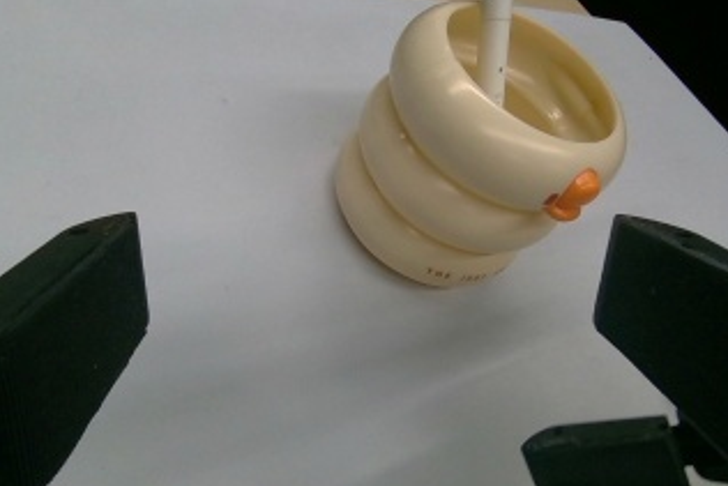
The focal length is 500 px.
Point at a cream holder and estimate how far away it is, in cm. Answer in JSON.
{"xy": [466, 173], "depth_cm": 18.1}
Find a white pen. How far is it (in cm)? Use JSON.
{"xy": [496, 67], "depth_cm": 21.1}
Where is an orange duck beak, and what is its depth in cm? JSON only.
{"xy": [563, 206], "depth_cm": 18.2}
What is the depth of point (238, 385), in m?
0.187
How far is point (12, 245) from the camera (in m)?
0.186
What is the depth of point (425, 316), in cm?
23.5
